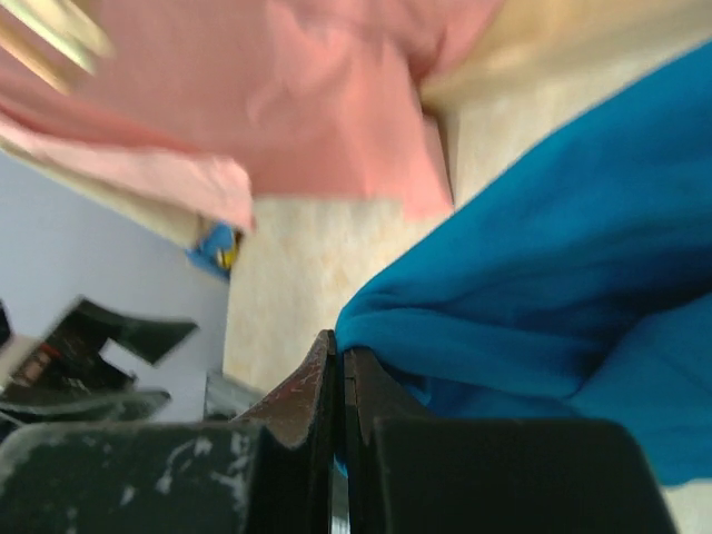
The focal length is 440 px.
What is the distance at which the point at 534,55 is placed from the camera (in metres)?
0.382

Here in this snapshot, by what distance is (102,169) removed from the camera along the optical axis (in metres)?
0.390

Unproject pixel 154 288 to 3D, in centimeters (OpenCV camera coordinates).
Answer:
(-40.0, 3.6, 86.0)

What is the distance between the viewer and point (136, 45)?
0.438 meters

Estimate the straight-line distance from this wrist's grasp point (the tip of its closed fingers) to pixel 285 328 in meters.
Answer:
0.605

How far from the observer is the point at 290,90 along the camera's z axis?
540 millimetres

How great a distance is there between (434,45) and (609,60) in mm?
207

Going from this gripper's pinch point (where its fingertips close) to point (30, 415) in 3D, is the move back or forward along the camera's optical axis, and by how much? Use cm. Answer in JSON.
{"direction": "forward", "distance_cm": 18.6}

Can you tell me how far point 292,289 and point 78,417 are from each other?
1.373 feet

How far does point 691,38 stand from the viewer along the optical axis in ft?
1.109

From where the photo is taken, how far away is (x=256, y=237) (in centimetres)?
84.2

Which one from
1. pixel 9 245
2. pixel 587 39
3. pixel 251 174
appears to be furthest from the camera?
pixel 9 245

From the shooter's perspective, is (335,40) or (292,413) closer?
(292,413)

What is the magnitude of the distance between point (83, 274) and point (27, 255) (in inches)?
3.52

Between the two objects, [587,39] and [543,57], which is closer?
[587,39]

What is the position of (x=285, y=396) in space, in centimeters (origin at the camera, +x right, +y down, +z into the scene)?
(-1.4, 2.4, 8.4)

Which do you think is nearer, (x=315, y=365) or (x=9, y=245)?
(x=315, y=365)

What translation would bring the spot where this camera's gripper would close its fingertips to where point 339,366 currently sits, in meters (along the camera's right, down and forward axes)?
(0.000, 0.004, -0.041)

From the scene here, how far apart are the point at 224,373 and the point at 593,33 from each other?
824mm

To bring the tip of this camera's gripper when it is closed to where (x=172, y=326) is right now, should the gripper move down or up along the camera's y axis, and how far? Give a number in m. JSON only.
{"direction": "down", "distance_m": 0.036}

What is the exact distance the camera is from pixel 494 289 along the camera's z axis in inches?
6.50

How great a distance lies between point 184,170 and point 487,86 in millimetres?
308

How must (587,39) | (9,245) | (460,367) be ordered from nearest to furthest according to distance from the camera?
1. (460,367)
2. (587,39)
3. (9,245)

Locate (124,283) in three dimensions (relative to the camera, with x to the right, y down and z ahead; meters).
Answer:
(-0.442, 0.024, 0.826)

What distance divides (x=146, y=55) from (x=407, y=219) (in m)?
0.339

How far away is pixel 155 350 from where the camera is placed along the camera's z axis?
448 mm

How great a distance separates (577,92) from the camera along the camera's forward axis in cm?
40.3
